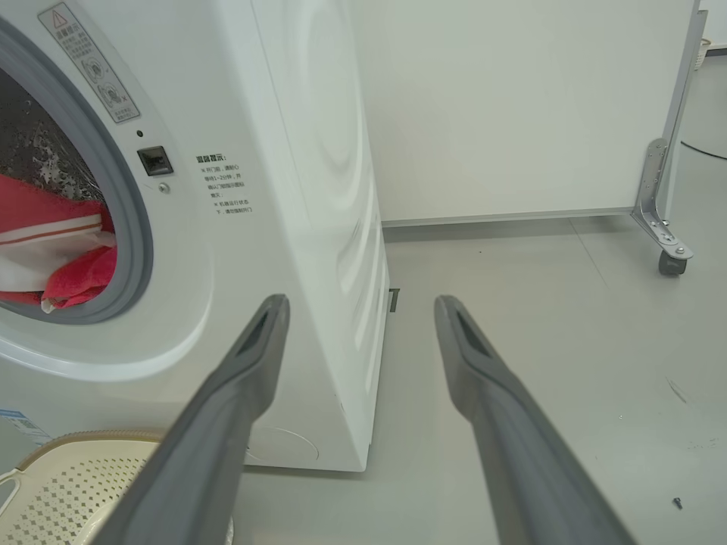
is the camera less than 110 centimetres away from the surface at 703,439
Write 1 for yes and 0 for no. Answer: 1
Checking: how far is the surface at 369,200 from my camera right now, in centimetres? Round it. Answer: The camera is 65 centimetres from the surface at 369,200.
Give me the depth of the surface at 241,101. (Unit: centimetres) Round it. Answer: The surface at 241,101 sits about 23 centimetres away.
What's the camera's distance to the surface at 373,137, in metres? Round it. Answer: Close to 0.88 metres.
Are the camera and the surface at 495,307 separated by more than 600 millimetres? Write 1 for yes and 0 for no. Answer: 1
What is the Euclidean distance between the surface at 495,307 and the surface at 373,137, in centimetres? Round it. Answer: That's roughly 47 centimetres.
